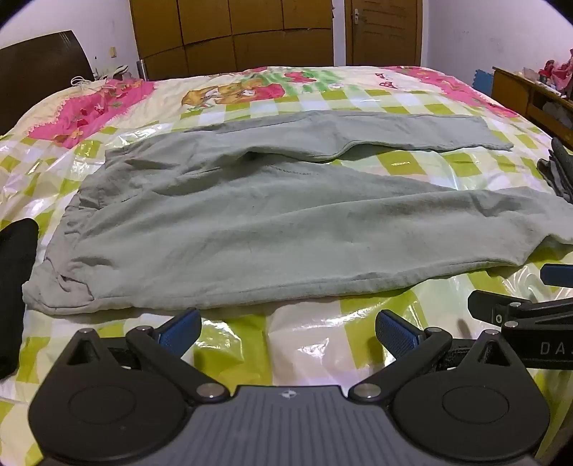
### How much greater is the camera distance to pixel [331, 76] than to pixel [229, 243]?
20.8 inches

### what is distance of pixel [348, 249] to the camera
8.6 inches

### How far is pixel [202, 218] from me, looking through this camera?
10.3 inches

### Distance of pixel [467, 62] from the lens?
63.3 inches

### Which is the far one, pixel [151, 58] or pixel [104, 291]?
pixel [151, 58]

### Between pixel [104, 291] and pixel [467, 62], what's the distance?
115.6 inches

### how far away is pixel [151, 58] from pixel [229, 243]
96.3 inches

